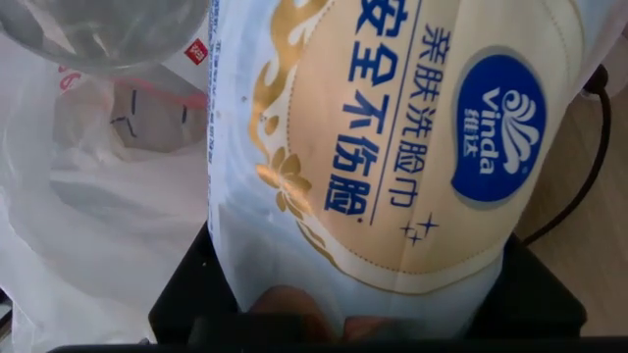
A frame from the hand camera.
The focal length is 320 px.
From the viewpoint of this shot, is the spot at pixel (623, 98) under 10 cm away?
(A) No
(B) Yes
A
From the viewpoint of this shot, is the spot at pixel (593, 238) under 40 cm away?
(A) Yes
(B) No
A
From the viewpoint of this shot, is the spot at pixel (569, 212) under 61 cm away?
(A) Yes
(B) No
A
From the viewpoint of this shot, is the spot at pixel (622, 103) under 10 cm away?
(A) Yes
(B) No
B
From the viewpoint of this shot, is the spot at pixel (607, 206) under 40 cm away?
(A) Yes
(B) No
A
